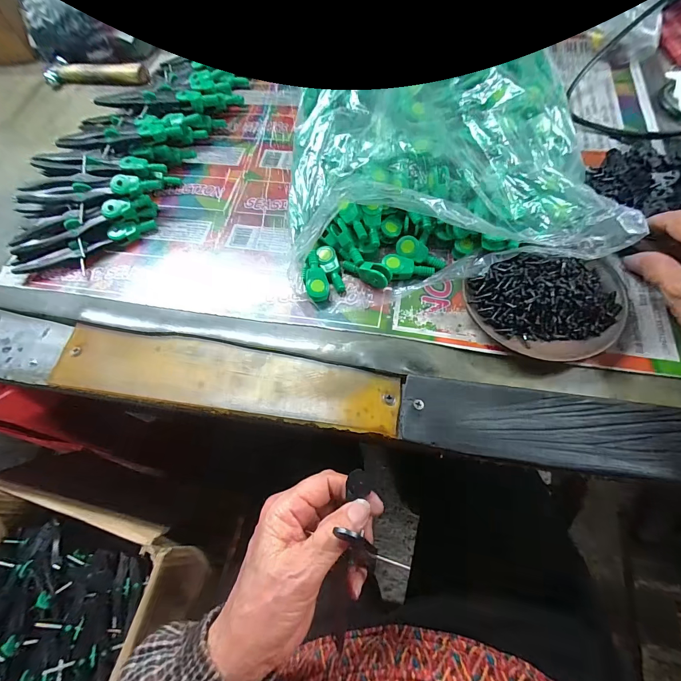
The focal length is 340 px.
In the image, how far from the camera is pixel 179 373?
28.1cm

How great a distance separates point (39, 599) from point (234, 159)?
531 millimetres

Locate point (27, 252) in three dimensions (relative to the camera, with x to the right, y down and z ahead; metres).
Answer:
(-0.310, -0.088, 0.333)

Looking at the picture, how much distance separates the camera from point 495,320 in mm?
259

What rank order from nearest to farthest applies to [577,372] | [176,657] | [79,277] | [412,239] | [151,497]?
[176,657] < [577,372] < [412,239] < [79,277] < [151,497]

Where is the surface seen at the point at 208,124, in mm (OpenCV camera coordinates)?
(-159, -259, 404)

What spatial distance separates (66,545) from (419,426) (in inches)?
17.98

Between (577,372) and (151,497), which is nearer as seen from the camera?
(577,372)

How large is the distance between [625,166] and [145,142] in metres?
0.474

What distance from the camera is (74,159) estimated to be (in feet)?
1.131

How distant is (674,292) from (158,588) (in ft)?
1.687

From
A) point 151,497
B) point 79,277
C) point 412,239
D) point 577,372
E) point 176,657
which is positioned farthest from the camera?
point 151,497

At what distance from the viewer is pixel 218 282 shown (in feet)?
1.023

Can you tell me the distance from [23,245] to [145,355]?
18.9 centimetres

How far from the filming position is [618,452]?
0.720ft

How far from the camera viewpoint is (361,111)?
30.0 centimetres

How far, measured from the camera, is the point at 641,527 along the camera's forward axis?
72.4 cm

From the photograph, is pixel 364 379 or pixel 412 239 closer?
pixel 364 379

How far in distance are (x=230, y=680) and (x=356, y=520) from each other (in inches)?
4.18

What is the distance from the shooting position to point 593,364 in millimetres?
252

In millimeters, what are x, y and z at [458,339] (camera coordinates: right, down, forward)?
(93, -1, 269)

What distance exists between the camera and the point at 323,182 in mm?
283

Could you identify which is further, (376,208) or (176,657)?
(376,208)
